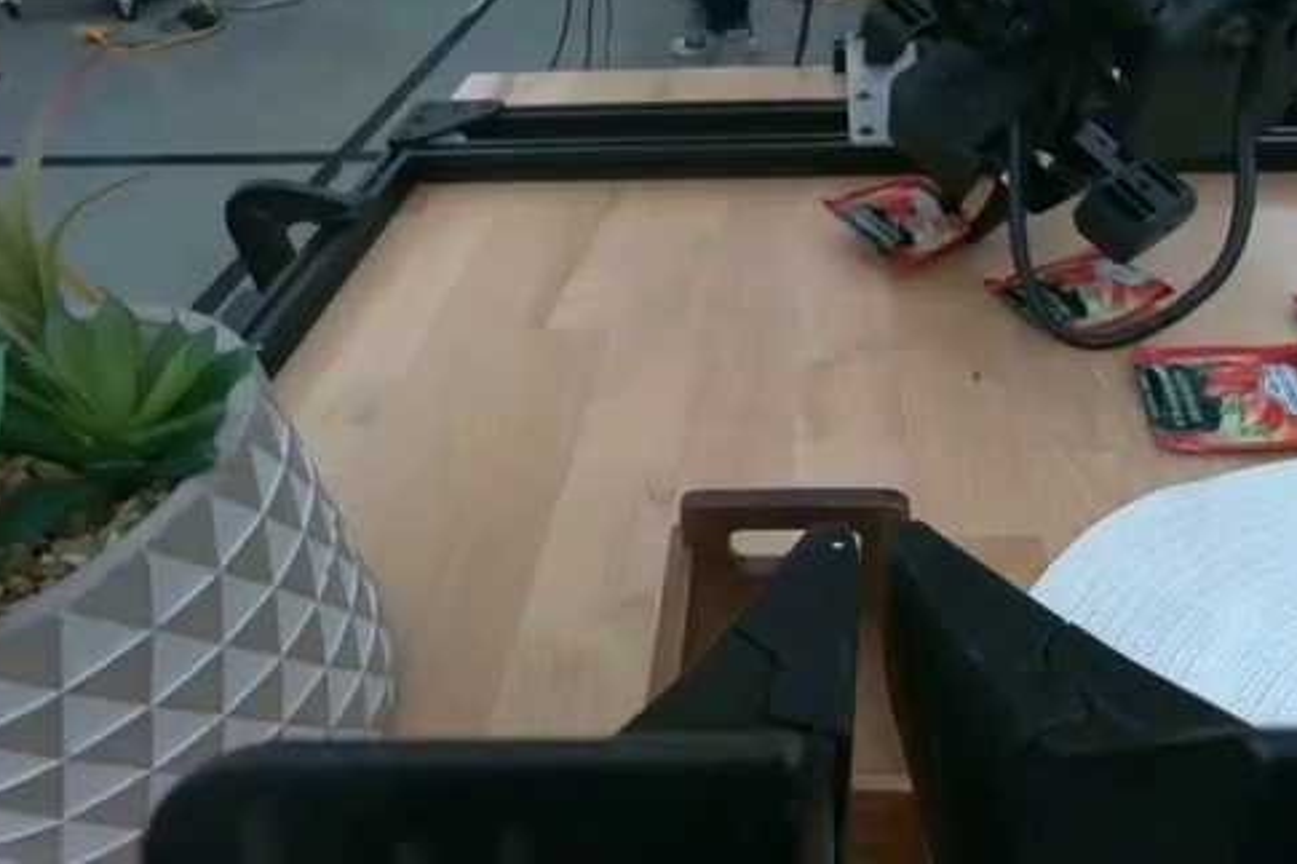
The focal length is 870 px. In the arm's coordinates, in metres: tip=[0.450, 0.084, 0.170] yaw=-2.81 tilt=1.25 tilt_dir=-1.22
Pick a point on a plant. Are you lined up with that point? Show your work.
Plant: at (119, 391)
Where the gripper would land if lowered straight down: below the image
Error right in the image ≈ -0.165 m
Error up in the image ≈ 0.082 m
Image right, in the arm's axes = (cos(yaw), sin(yaw)) = (cos(-2.81), sin(-2.81)) = (-0.946, -0.326)
Image up, in the arm's axes = (-sin(yaw), cos(yaw)) = (0.326, -0.946)
Move = error right × image right + error up × image up = -0.165 × (-0.946, -0.326) + 0.082 × (0.326, -0.946) = (0.183, -0.024) m
New position = tip + move = (0.450, 0.084) + (0.183, -0.024) = (0.633, 0.060) m
Distance to move = √(0.183² + (-0.024)²) = 0.185 m
Lined up (within 0.02 m)? 0.185 ≥ 0.02, so no
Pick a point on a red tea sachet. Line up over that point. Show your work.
Red tea sachet: at (1236, 397)
Where the gripper would land if lowered straight down: below the image
Error right in the image ≈ 0.178 m
Error up in the image ≈ 0.214 m
Image right, in the arm's axes = (cos(yaw), sin(yaw)) = (cos(-2.81), sin(-2.81)) = (-0.946, -0.326)
Image up, in the arm's axes = (-sin(yaw), cos(yaw)) = (0.326, -0.946)
Move = error right × image right + error up × image up = 0.178 × (-0.946, -0.326) + 0.214 × (0.326, -0.946) = (-0.099, -0.260) m
New position = tip + move = (0.450, 0.084) + (-0.099, -0.260) = (0.351, -0.176) m
Distance to move = √((-0.099)² + (-0.260)²) = 0.278 m
Lined up to begin with (within 0.02 m)? 0.278 ≥ 0.02, so no
